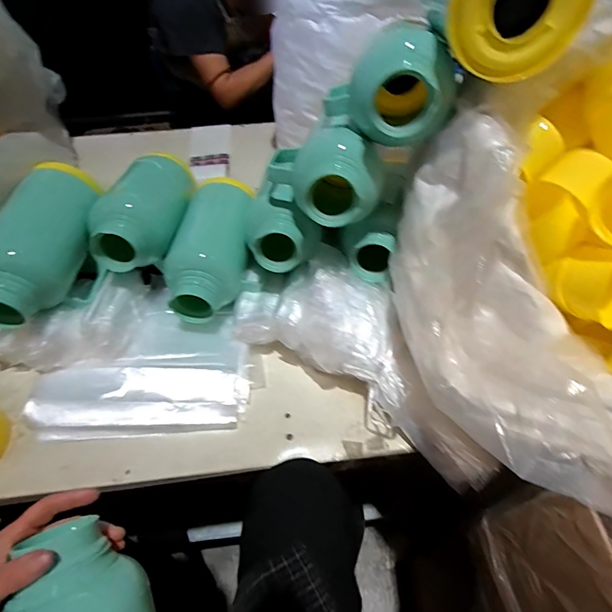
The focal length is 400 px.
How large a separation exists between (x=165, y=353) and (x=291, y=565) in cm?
34.9

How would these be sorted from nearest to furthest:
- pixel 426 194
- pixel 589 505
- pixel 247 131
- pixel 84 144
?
pixel 589 505 → pixel 426 194 → pixel 84 144 → pixel 247 131

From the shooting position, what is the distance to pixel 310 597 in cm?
39.2

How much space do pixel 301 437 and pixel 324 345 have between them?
134 mm

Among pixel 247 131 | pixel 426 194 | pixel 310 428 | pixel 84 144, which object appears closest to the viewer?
pixel 426 194

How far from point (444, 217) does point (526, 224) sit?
91 millimetres

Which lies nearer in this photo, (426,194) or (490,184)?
(490,184)

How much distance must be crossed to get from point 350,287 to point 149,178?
0.363 metres

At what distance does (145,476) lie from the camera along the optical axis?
0.525m

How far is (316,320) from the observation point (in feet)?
1.760

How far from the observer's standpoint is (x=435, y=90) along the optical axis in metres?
0.425

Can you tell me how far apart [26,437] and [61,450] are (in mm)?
55

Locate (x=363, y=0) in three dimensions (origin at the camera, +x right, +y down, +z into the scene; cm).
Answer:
(9.6, -50.7, 66.3)

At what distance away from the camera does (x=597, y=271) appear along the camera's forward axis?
1.386 ft

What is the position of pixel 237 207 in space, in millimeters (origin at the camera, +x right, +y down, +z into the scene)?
(-105, -151, 613)

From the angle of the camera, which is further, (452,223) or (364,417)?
(364,417)

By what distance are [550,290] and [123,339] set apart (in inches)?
22.53

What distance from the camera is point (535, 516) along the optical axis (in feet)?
1.281

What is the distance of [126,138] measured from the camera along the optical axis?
0.909 meters

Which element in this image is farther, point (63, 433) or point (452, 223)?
point (63, 433)

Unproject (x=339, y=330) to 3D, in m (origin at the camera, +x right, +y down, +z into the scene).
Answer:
(0.045, 0.033, 0.536)

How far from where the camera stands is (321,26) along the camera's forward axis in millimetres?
688

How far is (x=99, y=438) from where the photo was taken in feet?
1.797
